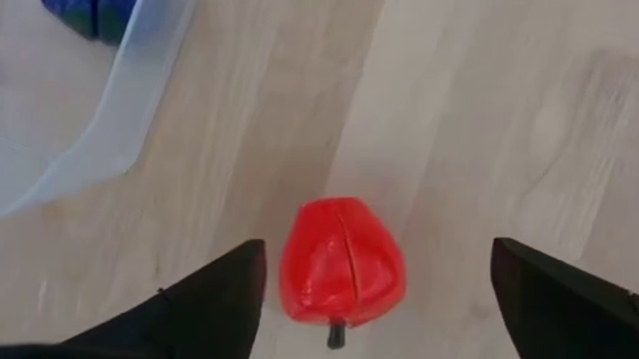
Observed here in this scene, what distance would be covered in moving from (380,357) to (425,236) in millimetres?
67

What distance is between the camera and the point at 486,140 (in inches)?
8.44

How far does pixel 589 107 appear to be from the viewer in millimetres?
211

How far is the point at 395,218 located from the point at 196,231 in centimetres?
10.3

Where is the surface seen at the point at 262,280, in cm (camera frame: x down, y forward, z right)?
(2.4, 10.4, -1.4)

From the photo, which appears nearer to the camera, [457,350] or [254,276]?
[254,276]

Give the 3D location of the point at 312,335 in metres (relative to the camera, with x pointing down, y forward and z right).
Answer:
(0.081, 0.222, -0.004)

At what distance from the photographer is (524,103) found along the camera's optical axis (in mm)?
213

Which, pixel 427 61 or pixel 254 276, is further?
pixel 427 61

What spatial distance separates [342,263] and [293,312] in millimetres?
28

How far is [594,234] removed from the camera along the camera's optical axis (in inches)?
8.40

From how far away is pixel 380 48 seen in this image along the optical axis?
21.5 centimetres

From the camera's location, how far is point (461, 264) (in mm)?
217

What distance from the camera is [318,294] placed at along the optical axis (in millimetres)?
170

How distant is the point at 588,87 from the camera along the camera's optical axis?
21.1 cm

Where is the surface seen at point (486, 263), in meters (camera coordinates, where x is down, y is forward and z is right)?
(0.043, 0.217, 0.086)

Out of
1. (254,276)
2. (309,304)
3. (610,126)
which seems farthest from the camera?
(610,126)

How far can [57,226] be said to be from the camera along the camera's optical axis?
0.742 ft

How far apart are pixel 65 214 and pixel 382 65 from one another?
0.590 ft

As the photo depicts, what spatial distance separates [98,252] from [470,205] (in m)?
0.19

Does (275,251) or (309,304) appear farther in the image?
(275,251)

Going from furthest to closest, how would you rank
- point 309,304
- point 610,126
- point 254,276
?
point 610,126
point 309,304
point 254,276

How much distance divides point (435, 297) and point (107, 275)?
0.559 ft
